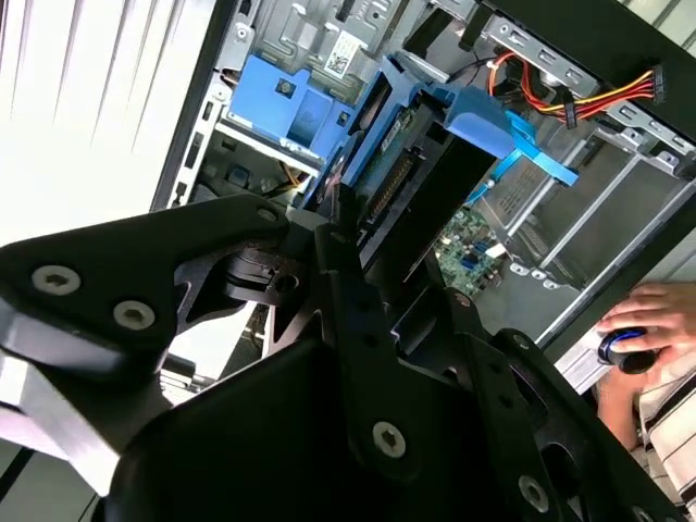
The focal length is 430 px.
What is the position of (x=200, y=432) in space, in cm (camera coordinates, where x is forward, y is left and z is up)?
(6.1, 2.1, -2.5)

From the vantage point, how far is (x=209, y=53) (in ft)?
0.84

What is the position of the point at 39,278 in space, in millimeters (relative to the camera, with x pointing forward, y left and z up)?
(66, 47, -3)

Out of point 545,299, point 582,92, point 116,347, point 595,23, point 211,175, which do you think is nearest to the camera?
point 116,347

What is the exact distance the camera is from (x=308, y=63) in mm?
264

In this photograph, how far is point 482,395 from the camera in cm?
8.6

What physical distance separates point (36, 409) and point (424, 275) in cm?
10.2

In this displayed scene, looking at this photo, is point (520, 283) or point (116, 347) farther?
point (520, 283)

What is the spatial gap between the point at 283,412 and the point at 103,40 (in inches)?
18.22

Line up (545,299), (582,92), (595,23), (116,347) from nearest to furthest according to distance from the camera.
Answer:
(116,347)
(595,23)
(582,92)
(545,299)

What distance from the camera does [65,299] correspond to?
0.07 m

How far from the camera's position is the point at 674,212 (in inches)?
12.26

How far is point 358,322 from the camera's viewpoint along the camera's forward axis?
0.09 metres

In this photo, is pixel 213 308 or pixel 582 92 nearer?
pixel 213 308

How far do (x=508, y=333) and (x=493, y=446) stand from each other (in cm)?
5.4

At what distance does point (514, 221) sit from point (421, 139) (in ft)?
0.79

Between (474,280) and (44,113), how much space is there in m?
0.51

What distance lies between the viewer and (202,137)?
11.17 inches

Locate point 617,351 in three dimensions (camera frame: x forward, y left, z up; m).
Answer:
(0.554, -0.352, -0.121)

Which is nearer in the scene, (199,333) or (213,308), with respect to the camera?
(213,308)

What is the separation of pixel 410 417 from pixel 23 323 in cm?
6.1

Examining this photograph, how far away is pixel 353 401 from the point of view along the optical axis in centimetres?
6.9

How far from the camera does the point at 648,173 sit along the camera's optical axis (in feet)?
1.16
